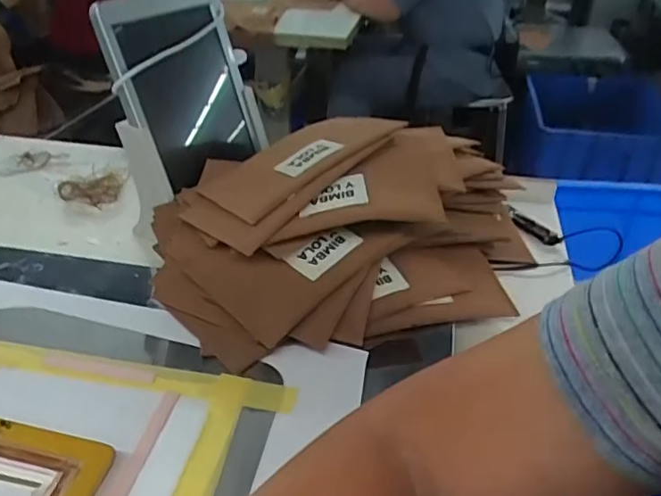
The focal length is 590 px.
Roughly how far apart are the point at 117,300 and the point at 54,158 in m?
0.383

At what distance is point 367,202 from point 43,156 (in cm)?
54.6

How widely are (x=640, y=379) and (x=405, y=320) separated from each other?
0.268m

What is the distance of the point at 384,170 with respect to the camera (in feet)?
1.660

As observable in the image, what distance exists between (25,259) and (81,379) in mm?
193

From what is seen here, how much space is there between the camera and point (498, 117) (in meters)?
2.383

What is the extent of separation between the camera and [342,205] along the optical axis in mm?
484

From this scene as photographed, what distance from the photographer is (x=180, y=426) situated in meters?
0.397

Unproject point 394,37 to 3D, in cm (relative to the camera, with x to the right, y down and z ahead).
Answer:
(23.1, -76.5, 214.1)

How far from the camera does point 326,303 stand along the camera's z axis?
46.4 cm

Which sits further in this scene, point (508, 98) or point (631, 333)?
point (508, 98)

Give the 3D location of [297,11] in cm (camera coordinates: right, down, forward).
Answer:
(-11.9, -84.8, 209.6)

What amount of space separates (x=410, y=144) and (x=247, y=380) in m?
0.266

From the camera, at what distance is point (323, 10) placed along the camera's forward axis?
2.233 meters

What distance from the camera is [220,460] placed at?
1.254ft

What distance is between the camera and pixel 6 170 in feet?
2.479

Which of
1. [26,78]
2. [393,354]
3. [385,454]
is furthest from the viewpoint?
[26,78]

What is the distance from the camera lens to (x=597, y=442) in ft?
0.748

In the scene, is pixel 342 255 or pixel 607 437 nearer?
pixel 607 437

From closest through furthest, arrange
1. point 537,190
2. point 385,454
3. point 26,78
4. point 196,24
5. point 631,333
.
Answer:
point 631,333 → point 385,454 → point 196,24 → point 537,190 → point 26,78

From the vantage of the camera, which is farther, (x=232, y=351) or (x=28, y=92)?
(x=28, y=92)

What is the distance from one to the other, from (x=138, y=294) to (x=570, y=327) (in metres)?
0.385

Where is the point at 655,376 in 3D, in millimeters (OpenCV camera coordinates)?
(117, 46, 217)
